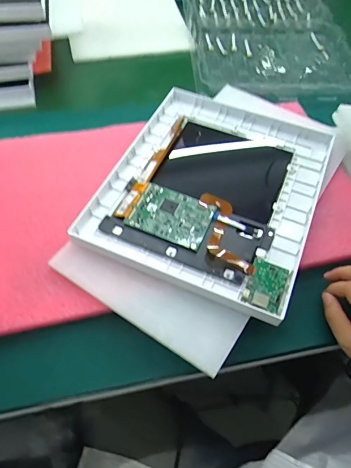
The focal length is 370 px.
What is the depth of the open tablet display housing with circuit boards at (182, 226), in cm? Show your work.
Edge pixels: (70, 226), (290, 299)
Physical size ~ 30.2 cm
Size in the image = sqrt((290 - 70)**2 + (299 - 226)**2) = 232 px
Depth = focal length * physical size / size in the image = 370 * 30.2 / 232 = 48.2 cm
